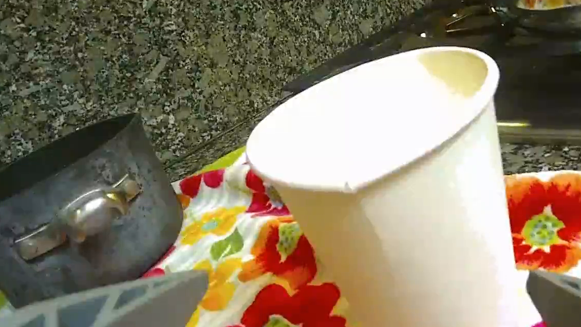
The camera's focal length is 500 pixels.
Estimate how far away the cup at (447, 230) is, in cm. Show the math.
Real size ≈ 10.6 cm
Edges: (346, 71), (503, 318)
Size in the image = √((503 − 346)² + (318 − 71)²) = 293 px
Distance = focal length × real size ÷ size in the image = 500 × 10.6 ÷ 293 = 18.1 cm
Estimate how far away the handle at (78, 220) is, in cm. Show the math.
Real size ≈ 8.7 cm
Edges: (18, 253), (141, 186)
Size in the image = √((141 − 18)² + (253 − 186)²) = 140 px
Distance = focal length × real size ÷ size in the image = 500 × 8.7 ÷ 140 = 31.1 cm
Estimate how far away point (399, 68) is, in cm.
19.1
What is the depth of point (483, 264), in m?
0.153
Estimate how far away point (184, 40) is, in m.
0.570
